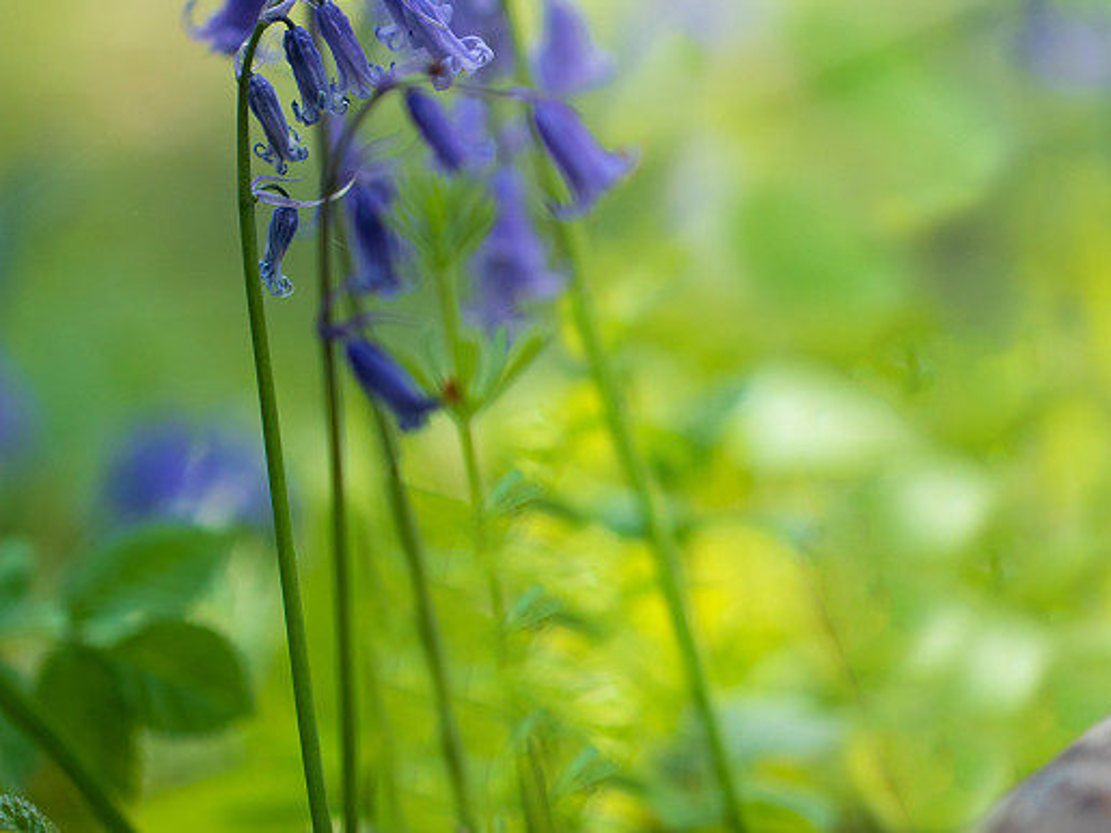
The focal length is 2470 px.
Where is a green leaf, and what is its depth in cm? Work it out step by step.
Location: (145, 575)
Edge pixels: (65, 603), (231, 542)
Span in the image = sqrt((231 - 65)^2 + (603 - 542)^2) = 177 px
True span ≈ 2.2 cm
Distance from the camera = focal length * true span / span in the image = 2470 * 2.2 / 177 = 30.7 cm
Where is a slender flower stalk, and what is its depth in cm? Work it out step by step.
Location: (428, 620)
Edge pixels: (380, 408), (475, 831)
Span in the image = sqrt((475 - 380)^2 + (831 - 408)^2) = 434 px
True span ≈ 5.0 cm
Distance from the camera = focal length * true span / span in the image = 2470 * 5.0 / 434 = 28.5 cm
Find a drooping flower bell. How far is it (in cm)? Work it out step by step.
Location: (510, 257)
Edge pixels: (508, 324), (512, 171)
Span in the image = sqrt((512 - 508)^2 + (324 - 171)^2) = 153 px
True span ≈ 2.1 cm
Distance from the camera = focal length * true span / span in the image = 2470 * 2.1 / 153 = 33.9 cm
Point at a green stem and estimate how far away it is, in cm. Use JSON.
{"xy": [622, 432], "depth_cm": 30.6}
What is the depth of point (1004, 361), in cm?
40.5
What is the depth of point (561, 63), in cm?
33.3
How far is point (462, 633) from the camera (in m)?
0.315
